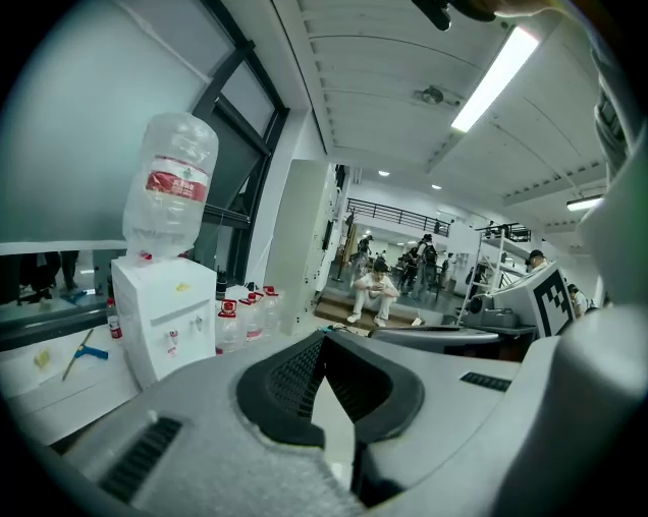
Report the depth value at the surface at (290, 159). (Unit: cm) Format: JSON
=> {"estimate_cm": 145.7}
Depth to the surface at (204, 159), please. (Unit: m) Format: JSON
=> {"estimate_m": 0.352}
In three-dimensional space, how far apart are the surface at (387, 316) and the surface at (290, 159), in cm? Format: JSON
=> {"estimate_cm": 228.0}
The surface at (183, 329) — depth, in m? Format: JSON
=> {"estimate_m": 0.410}
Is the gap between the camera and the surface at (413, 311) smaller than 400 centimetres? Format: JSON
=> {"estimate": true}
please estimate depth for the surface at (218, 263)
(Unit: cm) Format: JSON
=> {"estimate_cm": 165.4}
